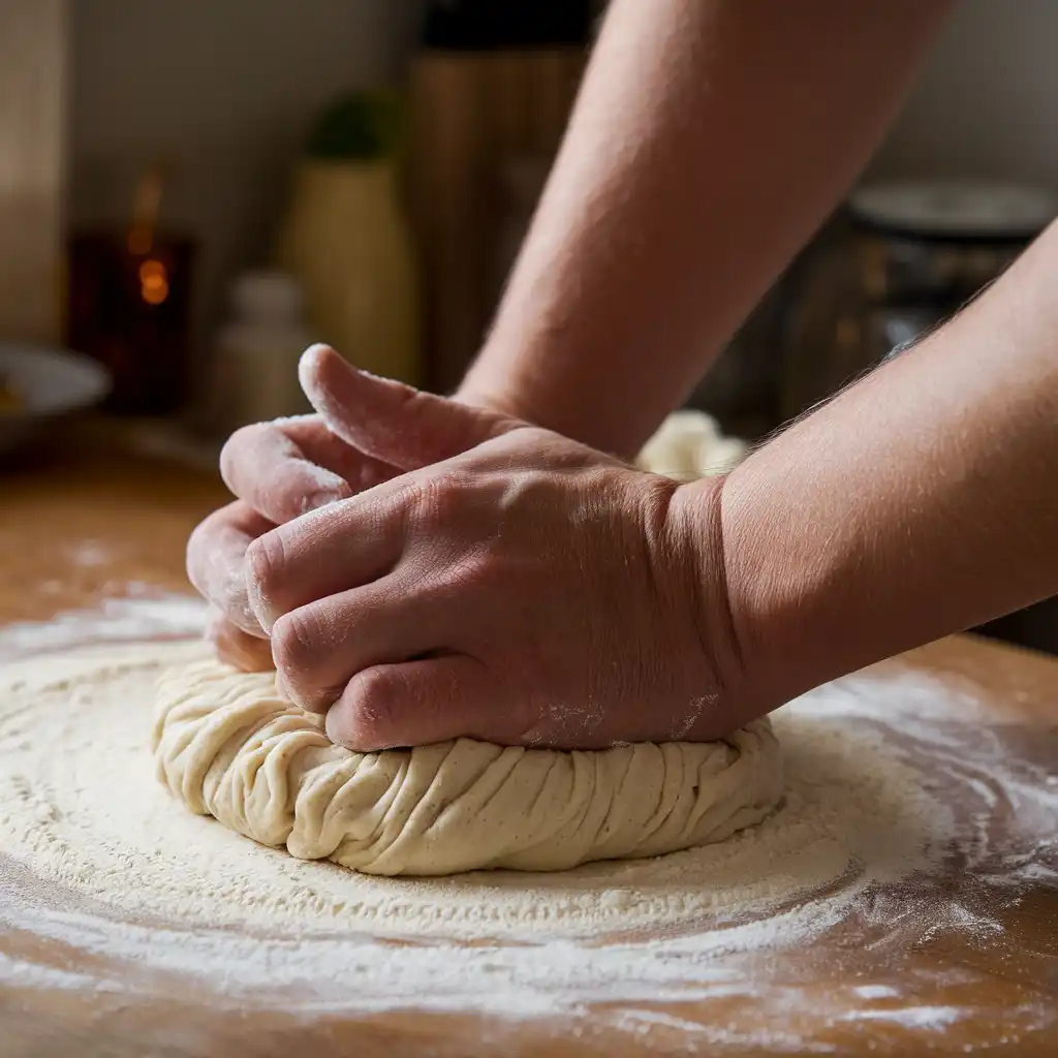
Sanity check: how long is the dough at (445, 787) really? 6.5 inches
How far is the dough at (445, 787) from where the picture was taken? 25.2 inches
